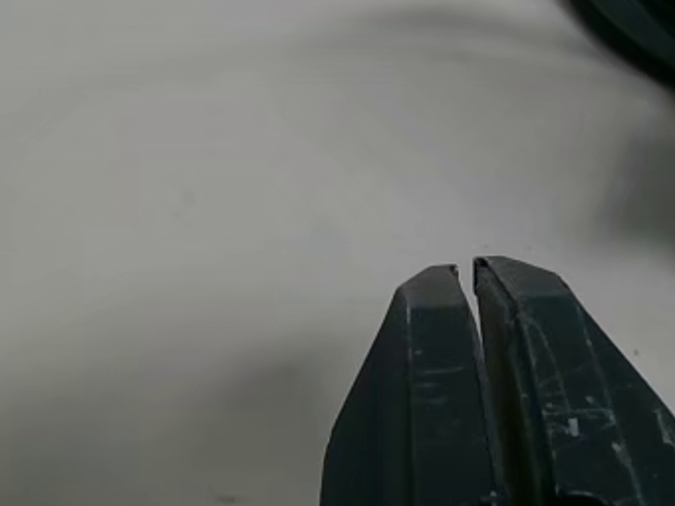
pixel (588, 169) depth: 0.211 m
pixel (469, 40) depth: 0.248 m
pixel (457, 483) depth: 0.061 m
pixel (602, 370) depth: 0.071 m
pixel (527, 348) depth: 0.074 m
